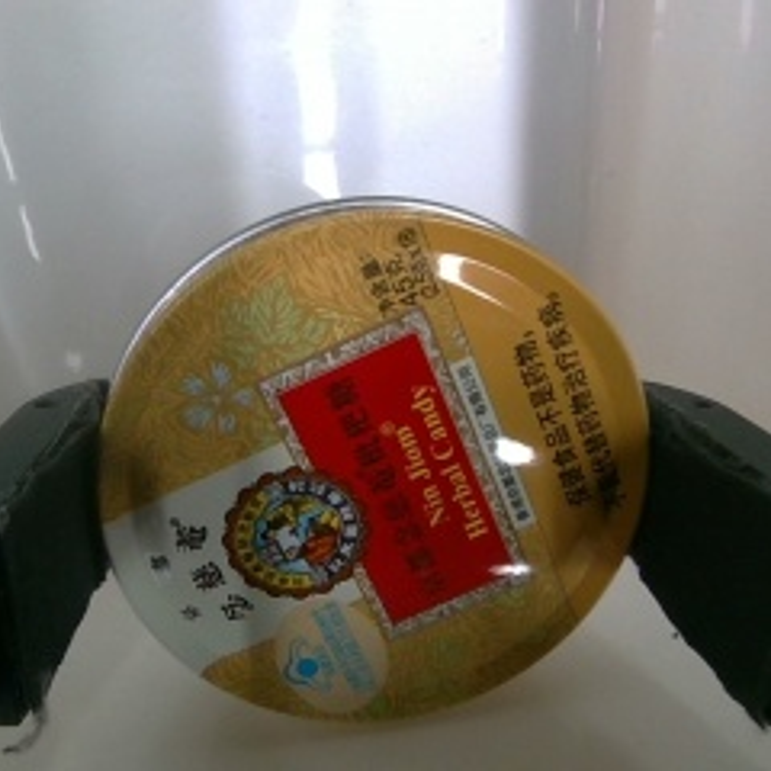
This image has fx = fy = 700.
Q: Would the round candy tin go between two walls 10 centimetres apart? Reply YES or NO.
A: YES
